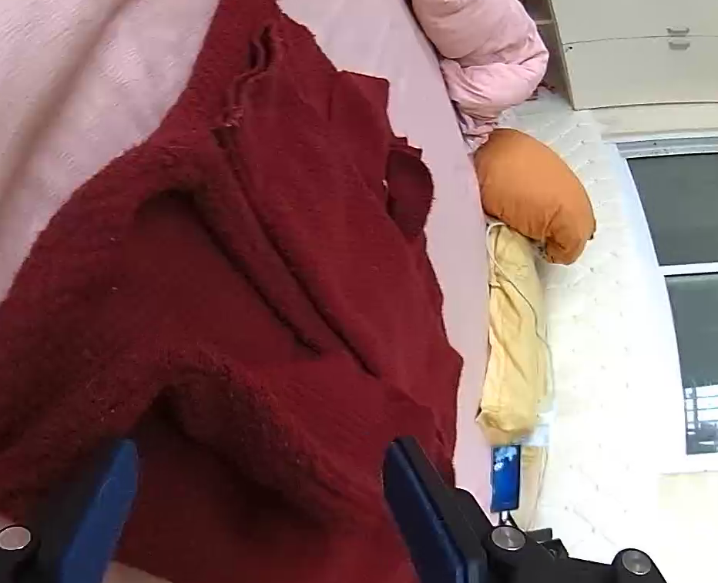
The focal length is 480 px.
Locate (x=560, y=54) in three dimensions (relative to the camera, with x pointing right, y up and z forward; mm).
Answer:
(895, 984, 1698)

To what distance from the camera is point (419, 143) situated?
69.1 cm

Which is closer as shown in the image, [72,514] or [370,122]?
[72,514]

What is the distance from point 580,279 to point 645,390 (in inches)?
16.89

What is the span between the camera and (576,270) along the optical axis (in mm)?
1486

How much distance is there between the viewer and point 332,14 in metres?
0.450

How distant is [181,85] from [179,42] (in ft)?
0.090

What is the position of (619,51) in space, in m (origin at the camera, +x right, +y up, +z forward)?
(1.136, 0.983, 1.572)

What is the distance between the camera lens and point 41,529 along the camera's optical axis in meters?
0.061

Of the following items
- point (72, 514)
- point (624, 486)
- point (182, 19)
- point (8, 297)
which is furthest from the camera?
point (624, 486)

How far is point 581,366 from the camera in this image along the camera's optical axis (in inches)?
51.33

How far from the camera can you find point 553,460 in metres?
1.187

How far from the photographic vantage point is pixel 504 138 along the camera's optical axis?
1.200 meters

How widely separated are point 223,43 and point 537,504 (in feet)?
4.171

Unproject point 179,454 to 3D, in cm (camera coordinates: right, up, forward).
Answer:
(-6.8, -6.4, 16.7)

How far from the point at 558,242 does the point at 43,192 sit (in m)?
1.227

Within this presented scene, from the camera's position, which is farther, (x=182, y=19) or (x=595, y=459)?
(x=595, y=459)

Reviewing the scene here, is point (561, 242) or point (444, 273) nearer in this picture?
point (444, 273)

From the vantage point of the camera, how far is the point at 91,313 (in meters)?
0.146

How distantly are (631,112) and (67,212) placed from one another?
2.274 meters

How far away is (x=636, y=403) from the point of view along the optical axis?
3.845ft

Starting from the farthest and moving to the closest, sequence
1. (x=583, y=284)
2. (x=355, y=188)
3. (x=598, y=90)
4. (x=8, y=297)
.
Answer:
(x=598, y=90), (x=583, y=284), (x=355, y=188), (x=8, y=297)

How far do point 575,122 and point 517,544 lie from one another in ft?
7.119
